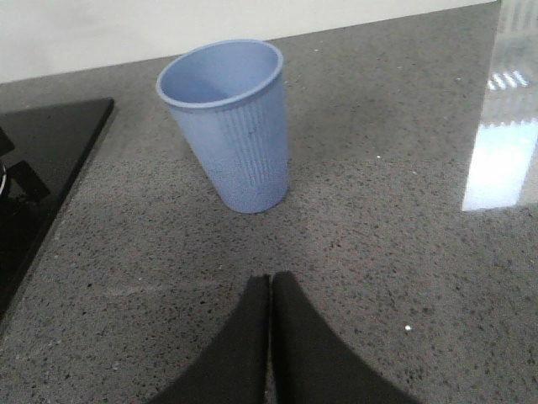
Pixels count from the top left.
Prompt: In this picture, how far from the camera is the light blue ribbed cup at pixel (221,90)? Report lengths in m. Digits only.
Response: 0.308

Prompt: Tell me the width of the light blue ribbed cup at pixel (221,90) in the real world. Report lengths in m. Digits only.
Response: 0.069

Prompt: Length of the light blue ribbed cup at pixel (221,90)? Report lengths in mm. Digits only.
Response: 118

